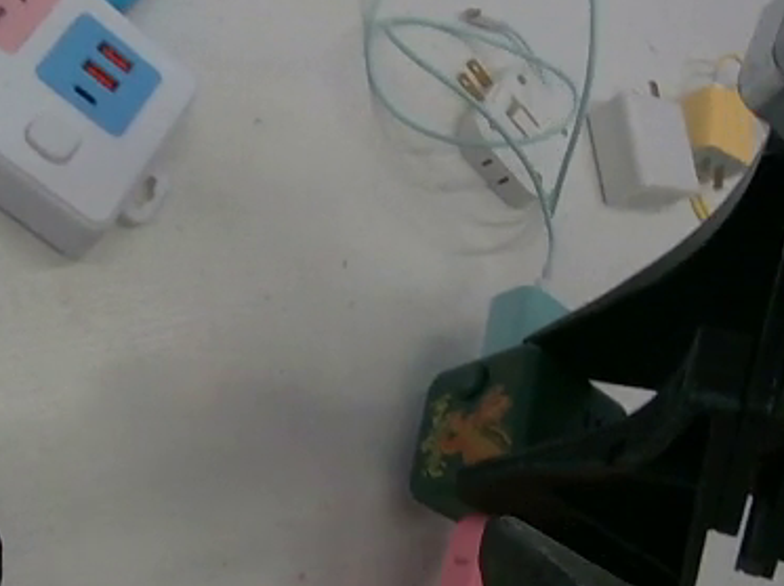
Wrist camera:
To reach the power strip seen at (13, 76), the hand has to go left.
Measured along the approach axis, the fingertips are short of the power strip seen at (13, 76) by 0.17 m.
